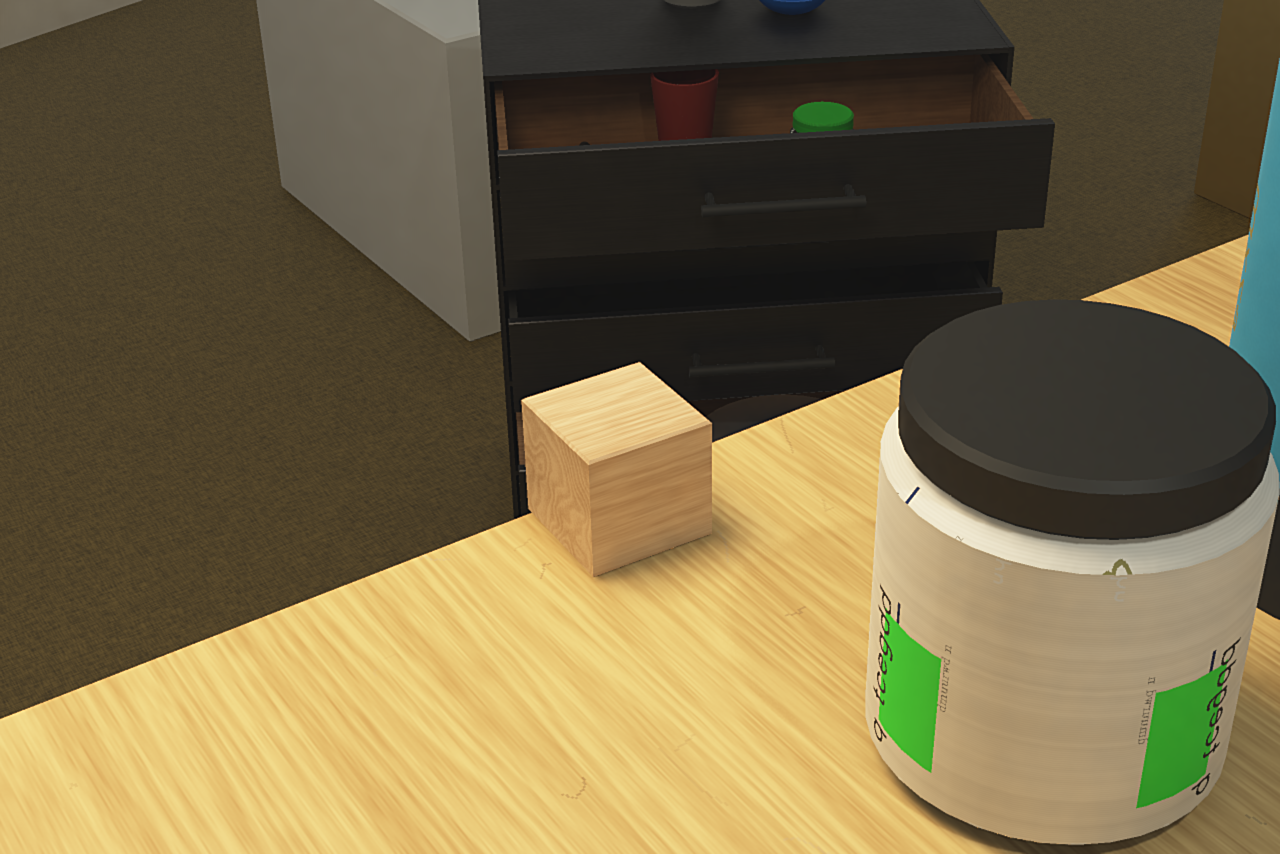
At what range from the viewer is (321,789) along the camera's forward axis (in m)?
0.454

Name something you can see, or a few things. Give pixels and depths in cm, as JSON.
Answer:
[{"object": "jar", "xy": [1067, 567], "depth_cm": 38.4}]

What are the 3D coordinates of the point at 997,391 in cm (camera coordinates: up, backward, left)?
(0.8, -40.8, -8.0)

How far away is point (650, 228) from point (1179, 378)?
1.281 m

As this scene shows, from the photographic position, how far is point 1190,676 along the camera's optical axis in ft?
1.327

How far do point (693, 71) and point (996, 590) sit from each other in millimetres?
1476

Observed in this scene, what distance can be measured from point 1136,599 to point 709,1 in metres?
1.592

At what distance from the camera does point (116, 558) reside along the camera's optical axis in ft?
6.849

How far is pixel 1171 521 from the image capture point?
0.382 metres

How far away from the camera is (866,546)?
0.535m

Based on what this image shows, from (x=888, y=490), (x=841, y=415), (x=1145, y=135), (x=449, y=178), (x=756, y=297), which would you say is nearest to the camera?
(x=888, y=490)

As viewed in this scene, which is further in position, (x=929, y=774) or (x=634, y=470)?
(x=634, y=470)

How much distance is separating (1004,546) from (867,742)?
3.74 inches

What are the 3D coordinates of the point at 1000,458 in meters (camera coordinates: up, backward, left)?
(-0.007, -0.385, -0.076)

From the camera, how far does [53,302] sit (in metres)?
2.612

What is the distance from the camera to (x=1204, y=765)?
1.403ft

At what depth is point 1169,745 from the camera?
414 millimetres

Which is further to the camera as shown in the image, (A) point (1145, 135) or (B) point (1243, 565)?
(A) point (1145, 135)
